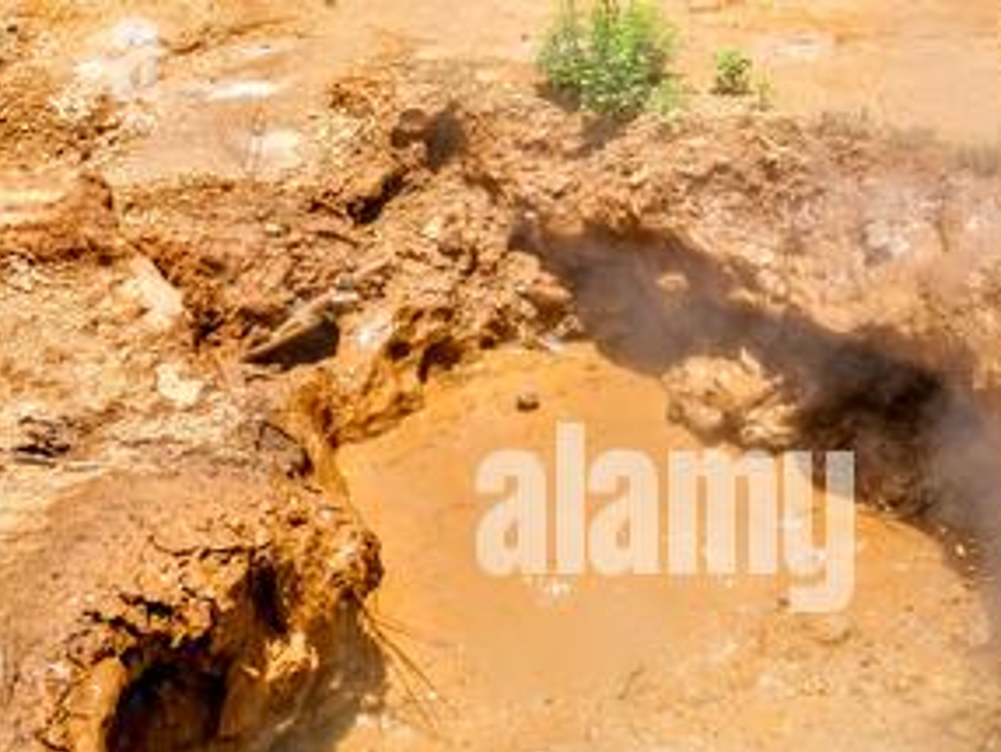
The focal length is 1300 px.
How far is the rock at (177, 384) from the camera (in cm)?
566.0
